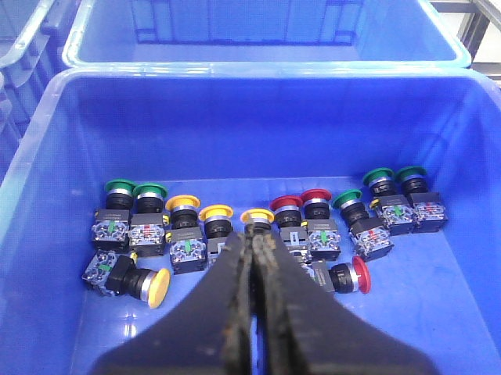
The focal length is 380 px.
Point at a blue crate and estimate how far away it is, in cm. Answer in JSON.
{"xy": [178, 37], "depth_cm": 67.8}
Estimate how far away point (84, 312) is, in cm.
36.7
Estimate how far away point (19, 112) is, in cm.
38.8
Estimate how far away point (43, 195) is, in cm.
30.0
